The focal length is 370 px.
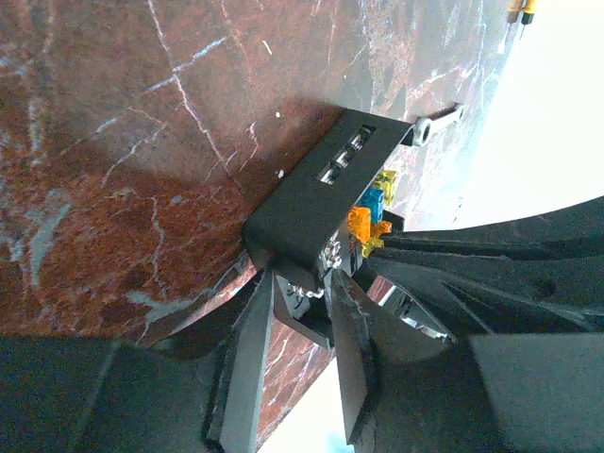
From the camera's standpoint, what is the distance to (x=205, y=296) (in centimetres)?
13.6

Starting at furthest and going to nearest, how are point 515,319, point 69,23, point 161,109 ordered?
point 515,319
point 161,109
point 69,23

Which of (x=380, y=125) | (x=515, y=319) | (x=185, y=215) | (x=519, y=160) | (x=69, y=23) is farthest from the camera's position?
(x=519, y=160)

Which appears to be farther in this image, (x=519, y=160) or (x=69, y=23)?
(x=519, y=160)

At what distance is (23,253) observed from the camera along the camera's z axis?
7.7 cm

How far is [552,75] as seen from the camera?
0.533m

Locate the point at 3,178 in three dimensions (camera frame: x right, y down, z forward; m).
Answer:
(-0.056, -0.009, 0.069)

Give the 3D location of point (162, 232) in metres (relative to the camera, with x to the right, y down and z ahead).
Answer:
(-0.041, 0.001, 0.107)

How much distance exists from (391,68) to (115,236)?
6.67 inches

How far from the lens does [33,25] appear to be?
0.210ft

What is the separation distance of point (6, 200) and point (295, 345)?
0.192m

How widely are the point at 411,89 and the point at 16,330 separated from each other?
0.236m

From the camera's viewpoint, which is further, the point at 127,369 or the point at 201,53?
the point at 201,53

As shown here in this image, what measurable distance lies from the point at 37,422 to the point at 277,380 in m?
0.217

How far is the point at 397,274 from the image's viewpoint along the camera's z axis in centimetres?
17.2

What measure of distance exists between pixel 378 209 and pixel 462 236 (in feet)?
0.125

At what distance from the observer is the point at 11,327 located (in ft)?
0.263

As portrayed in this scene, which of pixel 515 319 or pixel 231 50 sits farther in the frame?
pixel 515 319

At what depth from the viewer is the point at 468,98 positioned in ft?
1.317

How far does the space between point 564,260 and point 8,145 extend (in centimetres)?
16.0

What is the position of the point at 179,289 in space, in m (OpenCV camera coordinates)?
(-0.041, 0.020, 0.122)

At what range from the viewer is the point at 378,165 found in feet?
0.480

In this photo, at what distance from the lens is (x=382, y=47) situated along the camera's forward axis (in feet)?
0.598
